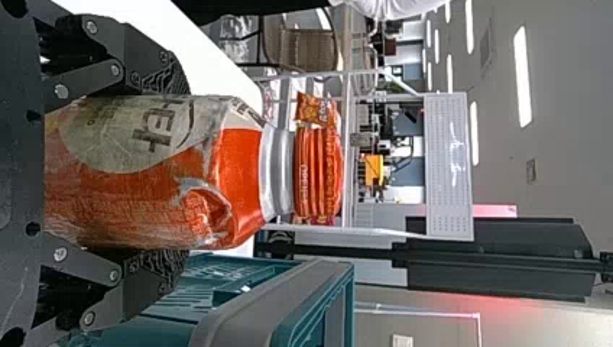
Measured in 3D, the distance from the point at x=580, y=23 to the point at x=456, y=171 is 296 centimeters.
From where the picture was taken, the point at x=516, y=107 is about 414 centimeters away.
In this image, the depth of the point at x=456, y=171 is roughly 142 centimeters.
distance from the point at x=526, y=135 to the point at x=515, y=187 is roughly 68 centimeters
